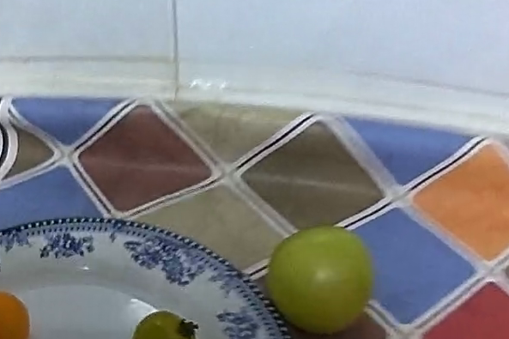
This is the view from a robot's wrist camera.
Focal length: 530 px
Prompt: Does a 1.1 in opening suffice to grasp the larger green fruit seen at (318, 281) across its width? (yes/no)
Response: No

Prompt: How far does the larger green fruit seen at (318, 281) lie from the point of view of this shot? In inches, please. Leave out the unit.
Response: 9

